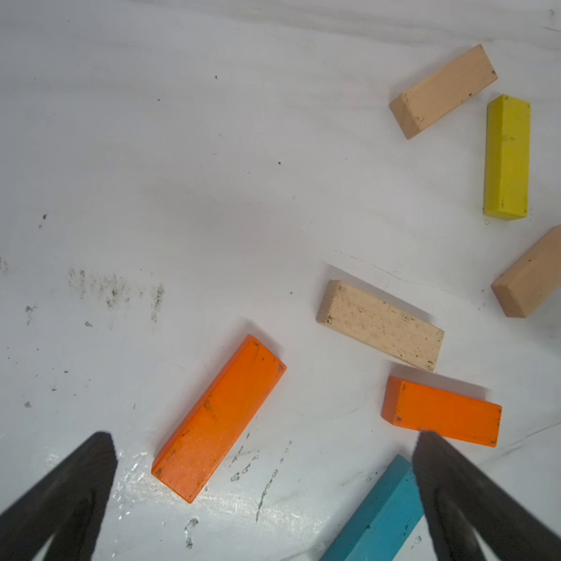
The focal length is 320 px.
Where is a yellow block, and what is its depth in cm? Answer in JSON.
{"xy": [508, 110], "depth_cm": 24.7}
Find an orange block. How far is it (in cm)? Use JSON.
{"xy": [193, 452], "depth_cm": 17.6}
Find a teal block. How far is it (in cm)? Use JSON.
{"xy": [371, 538], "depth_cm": 19.8}
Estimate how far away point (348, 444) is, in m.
0.214
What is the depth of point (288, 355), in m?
0.207
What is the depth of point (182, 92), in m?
0.199
